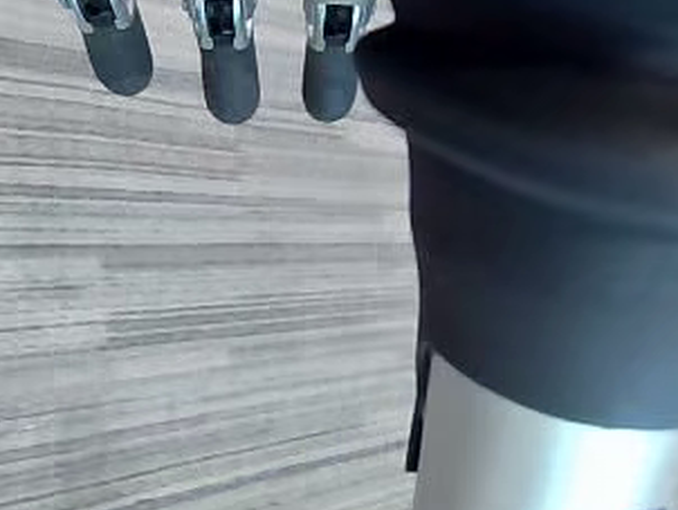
Query: Quick one: point (402, 153) nearer the lens than point (182, 488)?
Options: No | Yes
Result: No
Query: Please estimate how far point (512, 436) lies from point (402, 153).
Options: 40.1 cm | 156.2 cm | 308.4 cm | 79.1 cm
Result: 79.1 cm
Query: Calculate the distance from point (465, 113) to point (63, 311).
Options: 57.1 cm | 31.6 cm
Result: 57.1 cm
Query: Between point (512, 436) and point (34, 412), what's closest to the camera?
Options: point (512, 436) | point (34, 412)
Result: point (512, 436)
